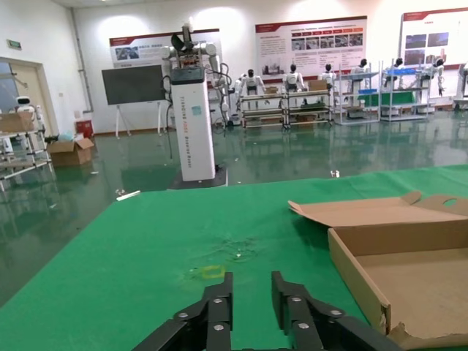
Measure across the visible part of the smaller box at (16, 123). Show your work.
Real span ≈ 28.2 cm
Edge pixels: (16, 113), (17, 132)
Span in the image = √((17 - 16)² + (132 - 113)²) = 19 px
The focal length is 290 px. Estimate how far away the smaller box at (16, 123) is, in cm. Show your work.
Distance from the camera = focal length · real span / span in the image = 290 · 28.2 / 19 = 430.4 cm
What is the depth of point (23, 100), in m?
4.620
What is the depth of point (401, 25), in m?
6.095
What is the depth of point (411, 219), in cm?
52.9
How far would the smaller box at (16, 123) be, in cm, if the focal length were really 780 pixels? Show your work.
Distance from the camera = focal length · real span / span in the image = 780 · 28.2 / 19 = 1157.7 cm
